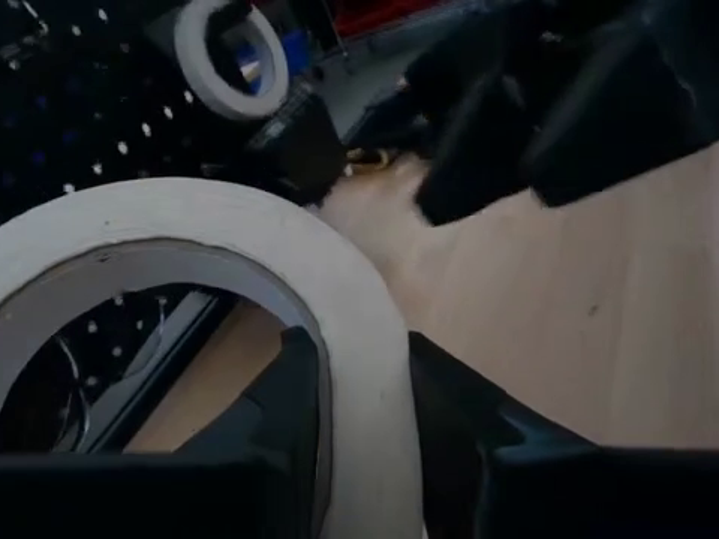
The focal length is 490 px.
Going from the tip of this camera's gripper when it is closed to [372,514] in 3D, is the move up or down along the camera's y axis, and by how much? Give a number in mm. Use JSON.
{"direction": "down", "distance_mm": 23}

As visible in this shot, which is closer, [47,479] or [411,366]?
[47,479]

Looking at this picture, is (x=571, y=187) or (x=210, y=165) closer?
(x=571, y=187)

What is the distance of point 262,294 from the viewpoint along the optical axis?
0.108 meters

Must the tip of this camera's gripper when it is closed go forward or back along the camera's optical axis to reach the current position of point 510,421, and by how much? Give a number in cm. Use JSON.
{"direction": "back", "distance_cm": 4.2}

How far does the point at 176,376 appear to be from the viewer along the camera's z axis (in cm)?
43.4

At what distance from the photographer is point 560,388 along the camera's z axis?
0.284 metres

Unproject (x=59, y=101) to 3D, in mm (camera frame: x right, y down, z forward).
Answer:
(-243, -137, 371)

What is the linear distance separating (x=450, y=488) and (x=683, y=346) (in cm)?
25.7

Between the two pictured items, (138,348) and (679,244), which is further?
(138,348)

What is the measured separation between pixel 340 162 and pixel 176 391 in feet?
0.873

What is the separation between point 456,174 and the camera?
0.145 meters

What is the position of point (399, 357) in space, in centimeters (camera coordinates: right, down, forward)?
(0.8, 1.7, 9.6)

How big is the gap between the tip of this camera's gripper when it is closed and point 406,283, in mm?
303

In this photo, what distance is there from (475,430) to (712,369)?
255 millimetres

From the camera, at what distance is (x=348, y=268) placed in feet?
0.344

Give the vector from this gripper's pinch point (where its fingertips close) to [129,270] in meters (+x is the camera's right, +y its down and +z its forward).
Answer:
(-0.056, -0.020, 0.002)

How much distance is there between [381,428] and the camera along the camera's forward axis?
0.090 metres

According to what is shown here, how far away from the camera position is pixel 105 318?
0.398m

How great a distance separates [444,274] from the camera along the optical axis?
1.312 ft

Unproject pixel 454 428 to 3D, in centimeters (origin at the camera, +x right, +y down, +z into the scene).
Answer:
(1.4, 2.4, 7.3)

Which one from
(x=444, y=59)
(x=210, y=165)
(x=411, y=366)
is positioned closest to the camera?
(x=411, y=366)

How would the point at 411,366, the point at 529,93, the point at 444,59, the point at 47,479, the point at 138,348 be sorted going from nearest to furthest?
the point at 47,479, the point at 411,366, the point at 529,93, the point at 444,59, the point at 138,348

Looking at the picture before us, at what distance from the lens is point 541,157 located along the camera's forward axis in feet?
0.344

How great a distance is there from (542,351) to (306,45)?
336.2 centimetres

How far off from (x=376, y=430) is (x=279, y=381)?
0.022 metres

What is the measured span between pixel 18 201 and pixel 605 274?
425mm
